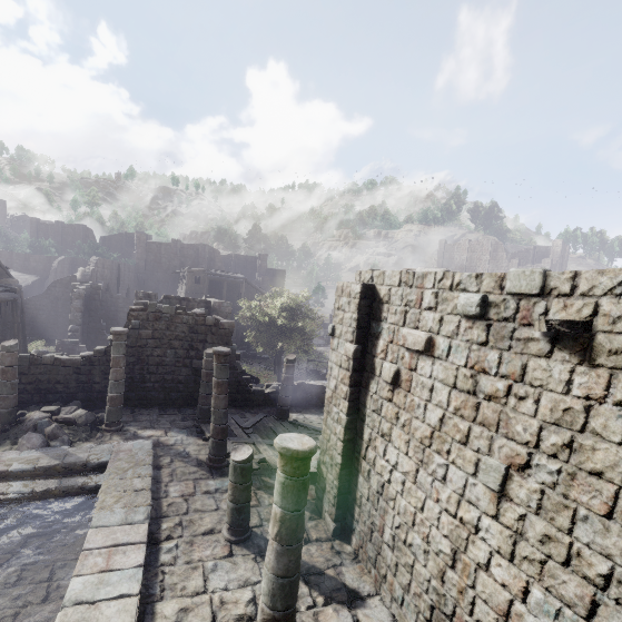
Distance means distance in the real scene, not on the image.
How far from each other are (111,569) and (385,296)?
7913mm

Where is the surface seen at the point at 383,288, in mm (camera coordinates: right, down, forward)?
(1642, -482, 8294)

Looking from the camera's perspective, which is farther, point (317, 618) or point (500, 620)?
point (317, 618)

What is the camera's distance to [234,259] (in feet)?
217

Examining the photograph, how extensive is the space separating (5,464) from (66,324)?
29932 mm

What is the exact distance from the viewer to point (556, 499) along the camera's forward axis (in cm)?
453

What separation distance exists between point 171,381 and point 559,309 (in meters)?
15.7

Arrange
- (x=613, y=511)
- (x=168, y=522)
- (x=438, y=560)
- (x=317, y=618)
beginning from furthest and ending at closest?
(x=168, y=522) → (x=317, y=618) → (x=438, y=560) → (x=613, y=511)

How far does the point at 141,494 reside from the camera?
29.4ft

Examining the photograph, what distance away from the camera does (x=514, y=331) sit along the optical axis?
5352 millimetres

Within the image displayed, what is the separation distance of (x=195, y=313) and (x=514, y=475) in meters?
14.6

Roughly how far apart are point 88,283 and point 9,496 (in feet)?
80.6

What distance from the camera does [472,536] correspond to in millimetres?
5535

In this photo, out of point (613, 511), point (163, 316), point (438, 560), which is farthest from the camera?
point (163, 316)

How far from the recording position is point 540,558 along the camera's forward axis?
15.1 feet

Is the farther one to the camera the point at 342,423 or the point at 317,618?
the point at 342,423

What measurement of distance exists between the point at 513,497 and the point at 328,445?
514 centimetres

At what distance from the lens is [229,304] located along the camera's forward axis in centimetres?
2376

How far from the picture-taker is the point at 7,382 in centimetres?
1180

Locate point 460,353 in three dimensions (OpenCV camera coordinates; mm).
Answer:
(2537, 744, 6186)

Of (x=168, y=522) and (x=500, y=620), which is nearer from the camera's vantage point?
(x=500, y=620)

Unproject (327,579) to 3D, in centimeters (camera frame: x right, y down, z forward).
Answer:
(36, 592, 756)

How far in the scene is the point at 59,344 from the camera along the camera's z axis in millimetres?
23711
